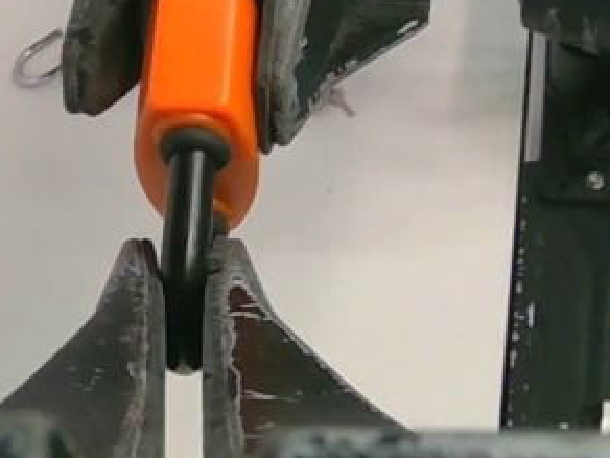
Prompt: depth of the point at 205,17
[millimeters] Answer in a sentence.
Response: The point at 205,17 appears at a camera distance of 135 millimeters.

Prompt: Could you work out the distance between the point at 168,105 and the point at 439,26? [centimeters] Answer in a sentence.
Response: In the real scene, the point at 168,105 and the point at 439,26 are separated by 62.4 centimeters, point to point.

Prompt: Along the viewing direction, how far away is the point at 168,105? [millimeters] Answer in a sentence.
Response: The estimated depth of the point at 168,105 from the camera is 131 millimeters.

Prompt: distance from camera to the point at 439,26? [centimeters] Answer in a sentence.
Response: The point at 439,26 lies at roughly 72.5 centimeters from the camera.

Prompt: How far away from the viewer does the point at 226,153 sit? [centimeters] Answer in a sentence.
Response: From the lens, the point at 226,153 is about 13.4 centimeters away.

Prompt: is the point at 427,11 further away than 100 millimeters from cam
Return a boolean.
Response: True

